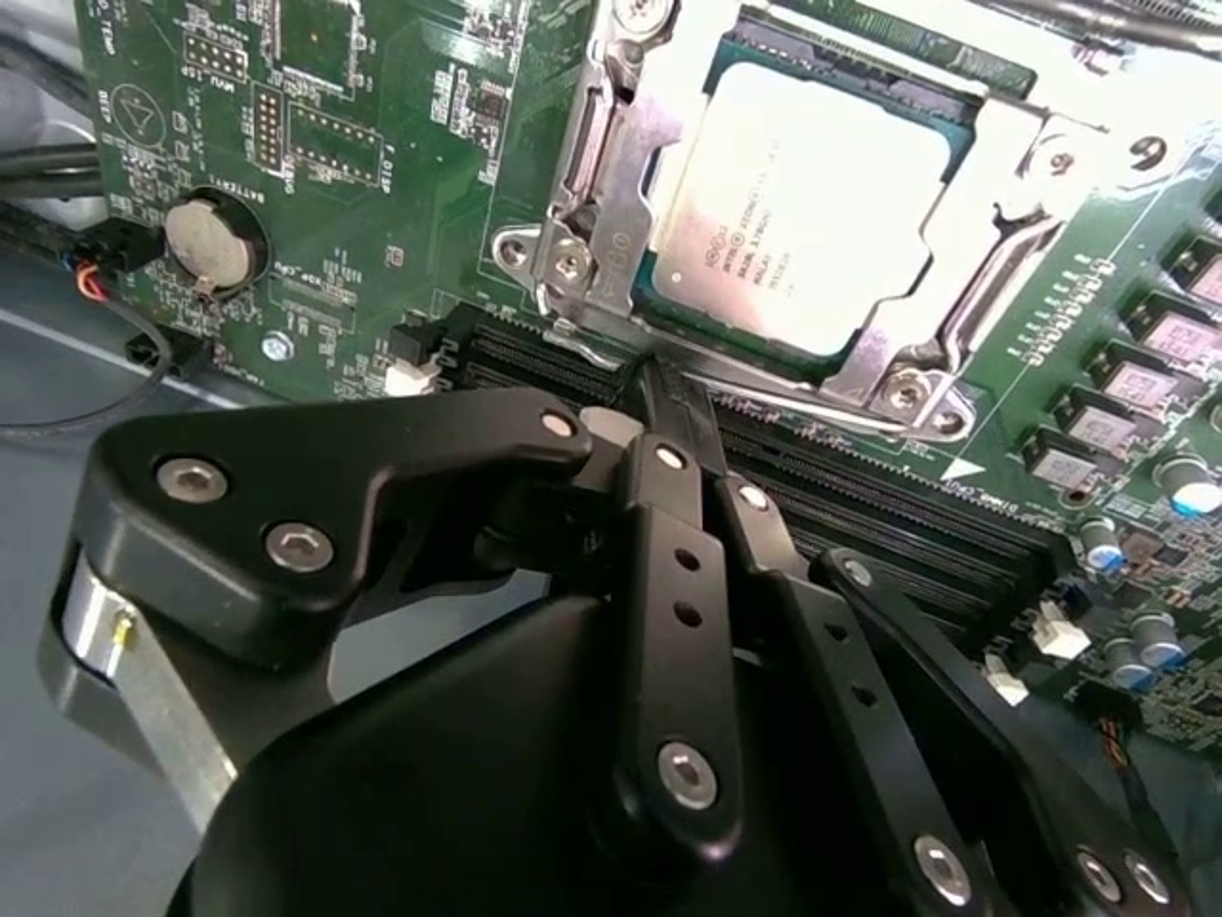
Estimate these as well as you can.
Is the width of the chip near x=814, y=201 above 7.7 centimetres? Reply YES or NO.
NO

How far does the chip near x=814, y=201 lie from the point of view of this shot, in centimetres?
12.7 centimetres

